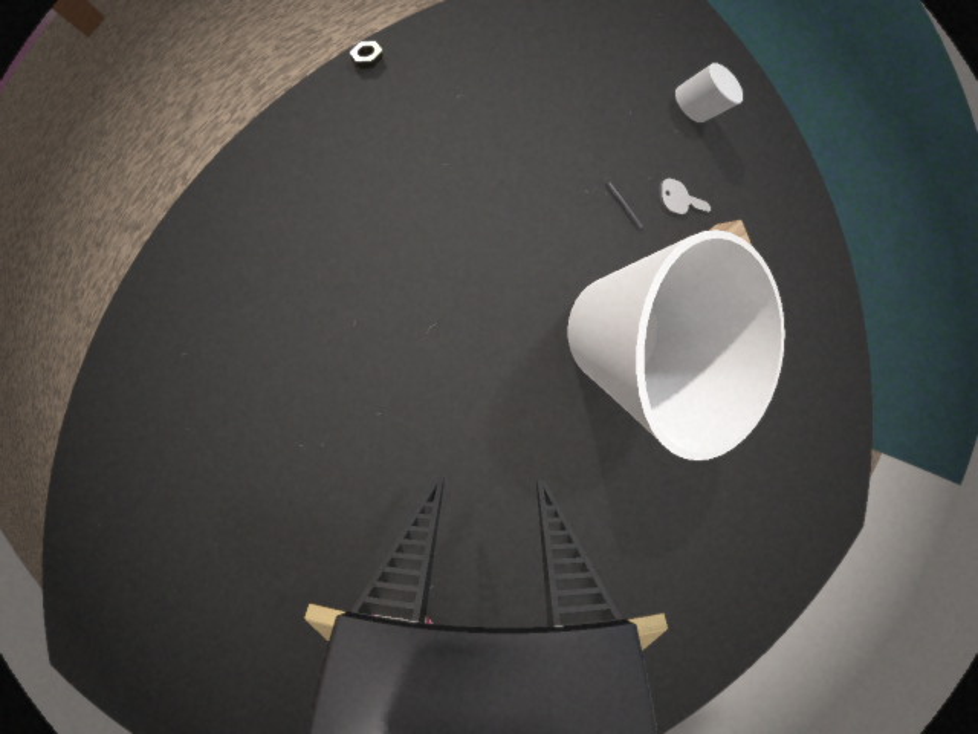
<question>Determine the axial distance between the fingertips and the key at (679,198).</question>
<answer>Approx. 119 mm</answer>
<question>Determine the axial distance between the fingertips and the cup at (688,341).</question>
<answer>Approx. 62 mm</answer>
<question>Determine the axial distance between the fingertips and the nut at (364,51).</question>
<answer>Approx. 104 mm</answer>
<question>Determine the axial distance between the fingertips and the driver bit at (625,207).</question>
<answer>Approx. 106 mm</answer>
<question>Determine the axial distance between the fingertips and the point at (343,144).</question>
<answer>Approx. 85 mm</answer>
